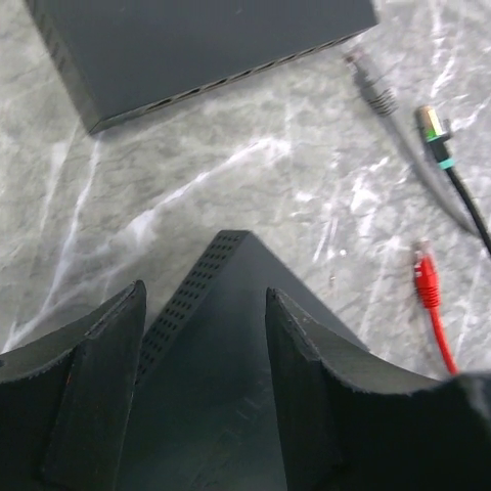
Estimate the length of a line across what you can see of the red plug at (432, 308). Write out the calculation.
Real size ≈ 8.2 cm
Opposite edges: (419, 244), (443, 361)
Size in pixels = sqrt((443 - 419)^2 + (361 - 244)^2) = 119 px
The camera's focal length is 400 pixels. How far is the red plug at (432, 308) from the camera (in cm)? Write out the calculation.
Depth = focal length * real size / size in pixels = 400 * 8.2 / 119 = 27.6 cm
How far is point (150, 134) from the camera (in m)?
0.172
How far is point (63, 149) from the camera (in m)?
0.155
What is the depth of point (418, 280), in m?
0.259
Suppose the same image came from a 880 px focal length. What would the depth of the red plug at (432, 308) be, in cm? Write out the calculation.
Depth = focal length * real size / size in pixels = 880 * 8.2 / 119 = 60.6 cm
